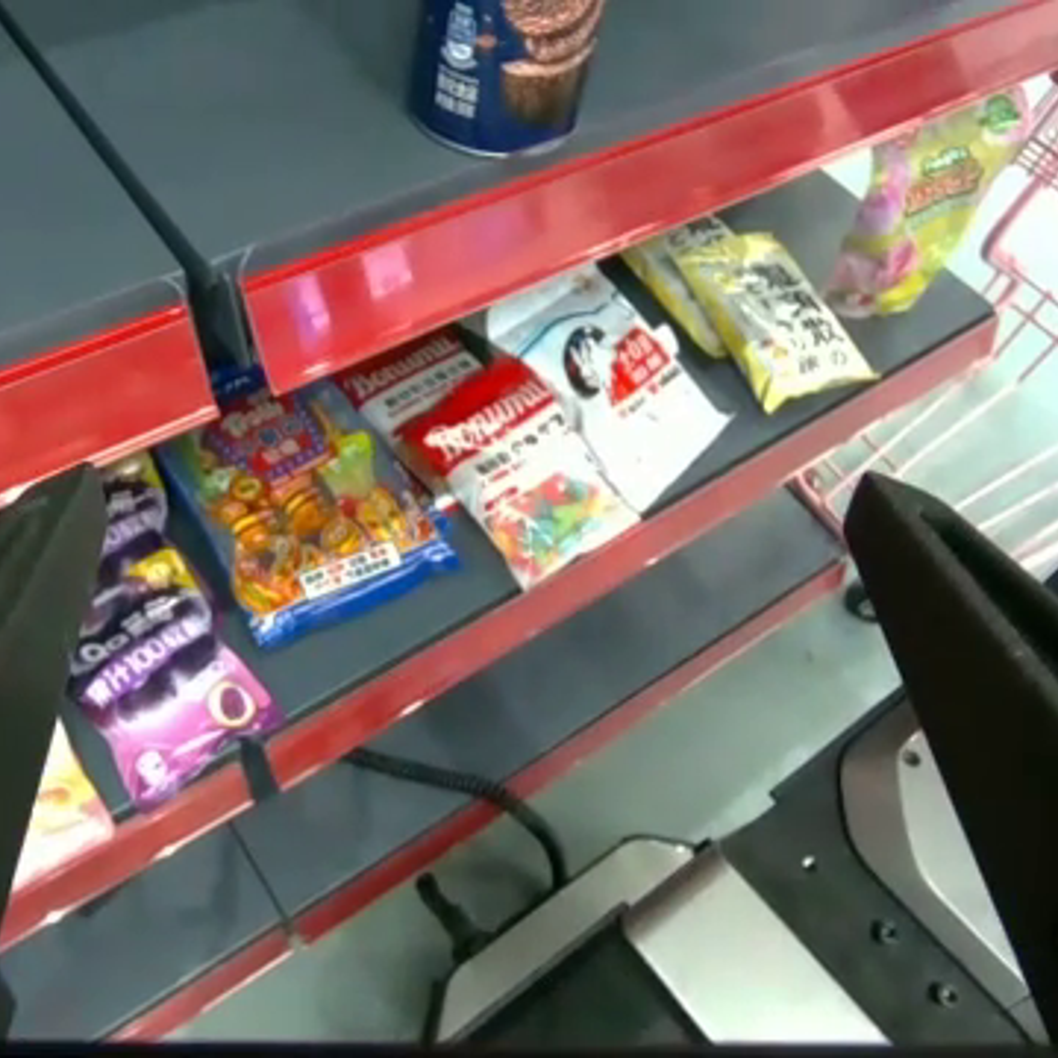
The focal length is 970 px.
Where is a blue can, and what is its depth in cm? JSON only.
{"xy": [506, 48], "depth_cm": 31.6}
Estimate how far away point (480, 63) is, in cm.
32.0
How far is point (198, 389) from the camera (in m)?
0.311
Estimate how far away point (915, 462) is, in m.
1.489
